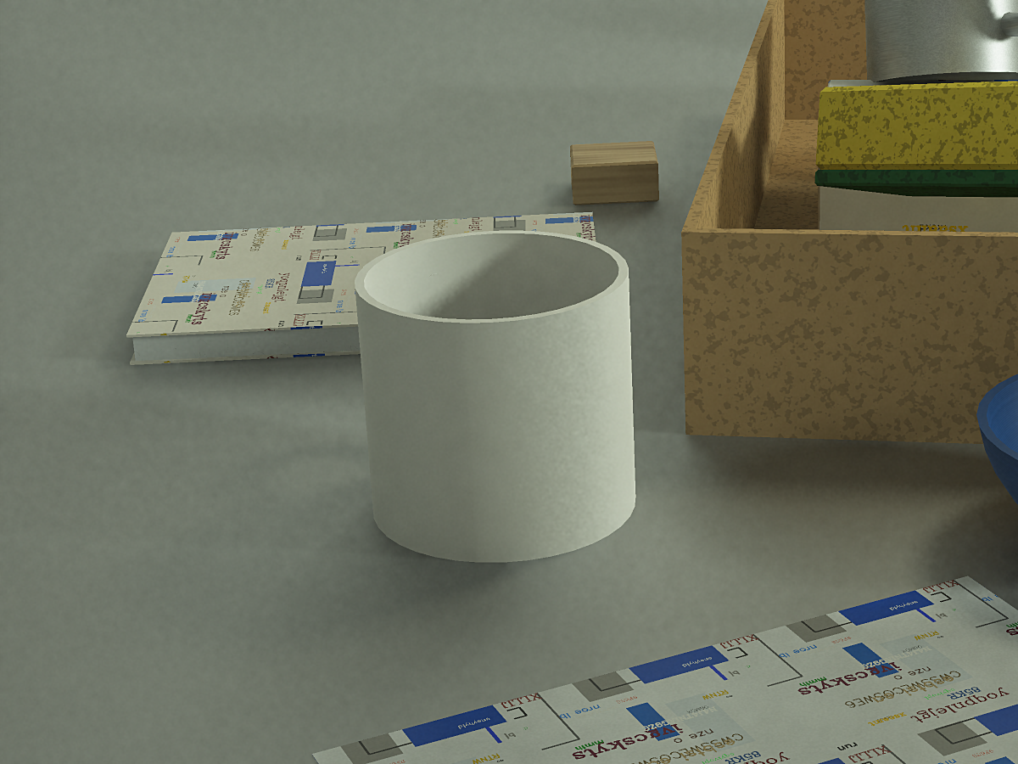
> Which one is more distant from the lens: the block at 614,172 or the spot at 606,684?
Between the block at 614,172 and the spot at 606,684, the greater distance from the camera belongs to the block at 614,172.
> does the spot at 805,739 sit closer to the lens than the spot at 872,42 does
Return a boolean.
True
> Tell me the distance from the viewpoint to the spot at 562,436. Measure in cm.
The camera's distance to the spot at 562,436 comes out to 67.9 cm.
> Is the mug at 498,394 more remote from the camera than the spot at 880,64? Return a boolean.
False
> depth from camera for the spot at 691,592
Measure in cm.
The depth at the spot at 691,592 is 66.5 cm.
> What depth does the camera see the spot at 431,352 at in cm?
The range from the camera to the spot at 431,352 is 66.8 cm.
